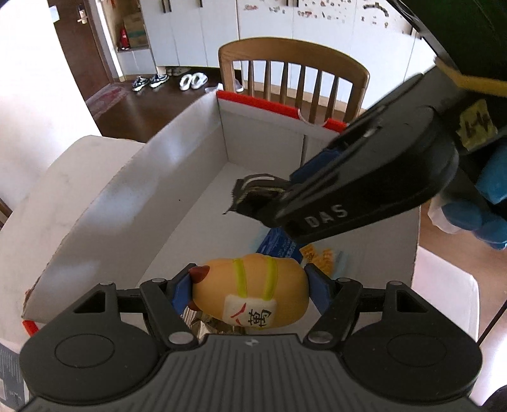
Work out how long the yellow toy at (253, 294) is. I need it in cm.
Somewhere around 6.7 cm.

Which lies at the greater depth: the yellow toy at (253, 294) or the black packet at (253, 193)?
The farther one is the black packet.

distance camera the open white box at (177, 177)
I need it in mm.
Its depth is about 231 mm.

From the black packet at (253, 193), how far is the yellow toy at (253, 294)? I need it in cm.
Around 7.7 cm.

